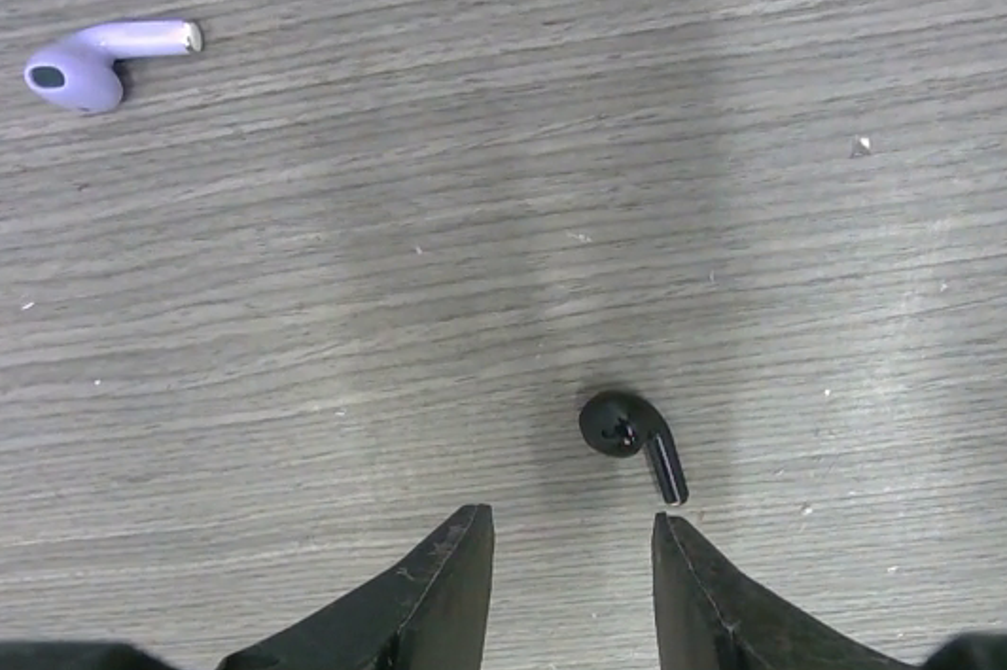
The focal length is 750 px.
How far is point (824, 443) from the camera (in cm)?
17.1
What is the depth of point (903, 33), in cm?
14.4
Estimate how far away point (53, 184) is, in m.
0.159
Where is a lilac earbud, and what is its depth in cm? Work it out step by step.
Location: (97, 65)
Opposite edges: (40, 97), (198, 23)
Apparent size = √((198 − 40)² + (97 − 23)²) = 174 px
Actual size ≈ 3.3 cm
Depth = focal length × actual size / apparent size = 750 × 3.3 / 174 = 14.2 cm
